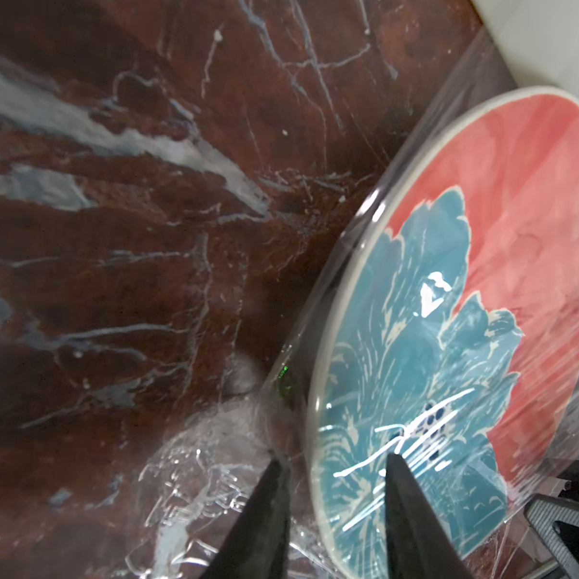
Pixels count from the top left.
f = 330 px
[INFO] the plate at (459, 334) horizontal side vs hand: right
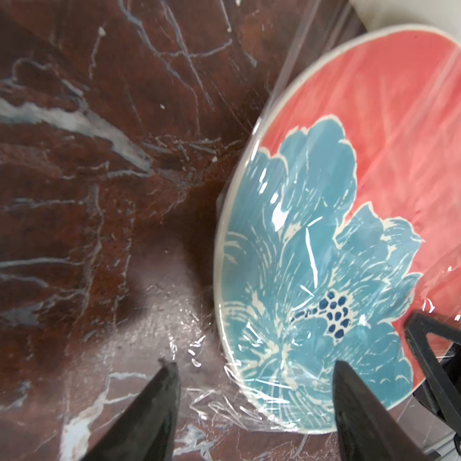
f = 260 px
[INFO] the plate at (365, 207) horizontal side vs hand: right
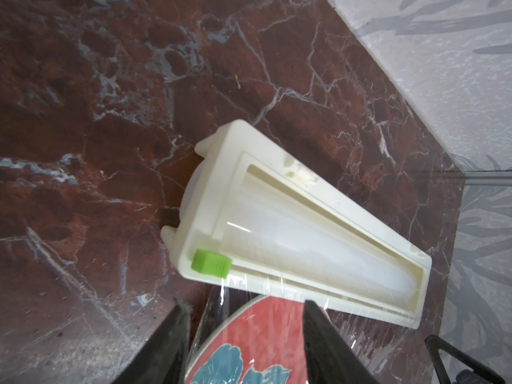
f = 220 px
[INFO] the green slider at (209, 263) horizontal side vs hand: left
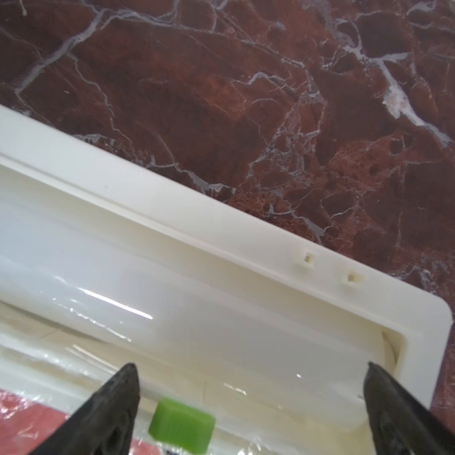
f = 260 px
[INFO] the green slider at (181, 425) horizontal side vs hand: left
